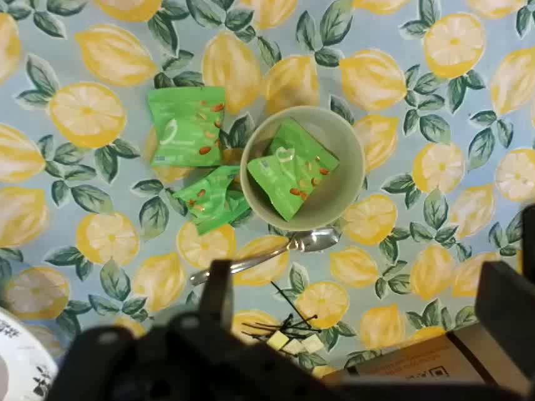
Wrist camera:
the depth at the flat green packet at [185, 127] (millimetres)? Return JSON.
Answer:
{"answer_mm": 525}
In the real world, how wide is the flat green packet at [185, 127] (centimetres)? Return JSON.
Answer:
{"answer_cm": 7.7}
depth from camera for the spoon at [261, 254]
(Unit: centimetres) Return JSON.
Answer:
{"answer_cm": 62.0}
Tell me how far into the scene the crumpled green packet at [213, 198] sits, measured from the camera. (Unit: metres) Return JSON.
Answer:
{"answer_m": 0.549}
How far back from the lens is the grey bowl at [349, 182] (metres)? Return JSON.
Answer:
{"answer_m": 0.557}
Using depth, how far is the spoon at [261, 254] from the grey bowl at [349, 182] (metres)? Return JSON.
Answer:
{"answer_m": 0.155}
